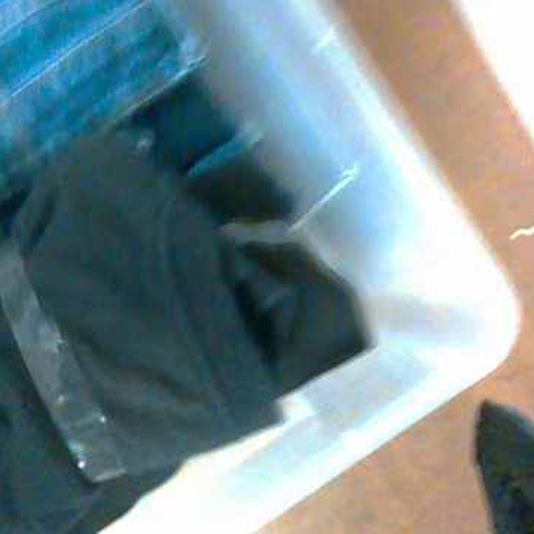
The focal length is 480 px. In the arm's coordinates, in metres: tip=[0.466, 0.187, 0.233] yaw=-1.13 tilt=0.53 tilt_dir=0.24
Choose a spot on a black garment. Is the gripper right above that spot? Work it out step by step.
Black garment: pixel (153, 298)
Going straight down, the gripper lands at: (181, 378)
Gap right in the picture ≈ -0.011 m
Gap up in the picture ≈ 0.030 m
Picture right, in the arm's axes = (cos(yaw), sin(yaw)) = (cos(-1.13), sin(-1.13)) = (0.427, -0.904)
Picture up, in the arm's axes = (-sin(yaw), cos(yaw)) = (0.904, 0.427)
Move = gap right × picture right + gap up × picture up = -0.011 × (0.427, -0.904) + 0.030 × (0.904, 0.427) = (0.022, 0.023) m
Target = tip + move = (0.466, 0.187) + (0.022, 0.023) = (0.488, 0.210) m
Length of the move = √(0.022² + 0.023²) = 0.032 m
Lined up (within 0.02 m)? 0.032 ≥ 0.02, so no
